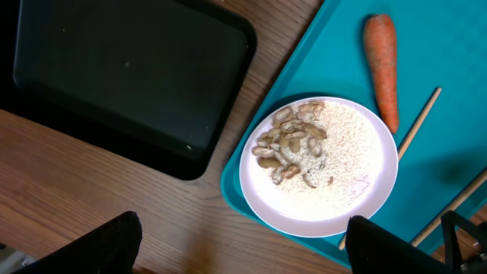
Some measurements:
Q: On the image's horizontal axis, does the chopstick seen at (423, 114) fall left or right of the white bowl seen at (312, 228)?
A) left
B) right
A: B
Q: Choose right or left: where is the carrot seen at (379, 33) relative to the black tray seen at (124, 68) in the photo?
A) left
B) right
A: B
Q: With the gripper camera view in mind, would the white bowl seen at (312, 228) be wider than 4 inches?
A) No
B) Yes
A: B
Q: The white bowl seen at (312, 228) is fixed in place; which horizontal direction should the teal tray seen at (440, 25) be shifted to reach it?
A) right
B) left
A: B
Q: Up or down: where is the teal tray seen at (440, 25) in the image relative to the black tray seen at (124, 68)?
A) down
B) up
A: B
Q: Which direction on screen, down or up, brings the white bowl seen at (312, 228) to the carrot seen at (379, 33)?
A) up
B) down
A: A
